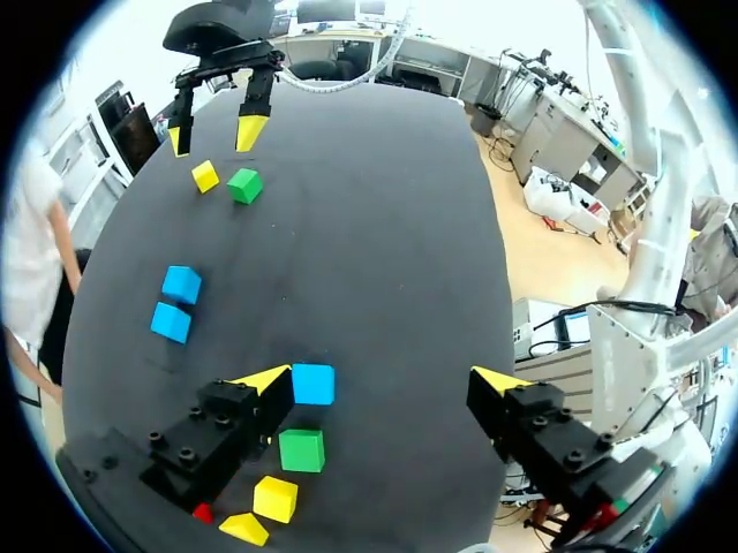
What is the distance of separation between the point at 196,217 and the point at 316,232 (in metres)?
0.175

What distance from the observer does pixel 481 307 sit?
0.238 metres

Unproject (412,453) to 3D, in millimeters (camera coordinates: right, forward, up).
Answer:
(28, 171, -149)

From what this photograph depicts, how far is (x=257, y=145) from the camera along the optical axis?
312 millimetres

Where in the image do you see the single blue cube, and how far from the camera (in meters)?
(314, 385), 0.162 meters

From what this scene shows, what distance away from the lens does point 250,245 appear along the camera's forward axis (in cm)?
23.6

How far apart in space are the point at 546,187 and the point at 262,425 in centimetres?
184.8

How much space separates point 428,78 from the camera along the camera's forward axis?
183.3 centimetres

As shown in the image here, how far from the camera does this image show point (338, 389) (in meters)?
0.189

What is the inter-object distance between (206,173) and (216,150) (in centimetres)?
11.4

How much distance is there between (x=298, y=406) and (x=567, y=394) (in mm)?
507

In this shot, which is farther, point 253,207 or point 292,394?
point 253,207

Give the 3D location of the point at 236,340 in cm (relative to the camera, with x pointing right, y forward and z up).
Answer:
(-13.3, 19.3, -5.5)

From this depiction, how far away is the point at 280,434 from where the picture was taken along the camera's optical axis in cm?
14.3

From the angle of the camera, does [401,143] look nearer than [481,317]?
No

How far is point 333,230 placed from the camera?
0.837 ft

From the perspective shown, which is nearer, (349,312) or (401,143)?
(349,312)

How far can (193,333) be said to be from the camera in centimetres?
18.7
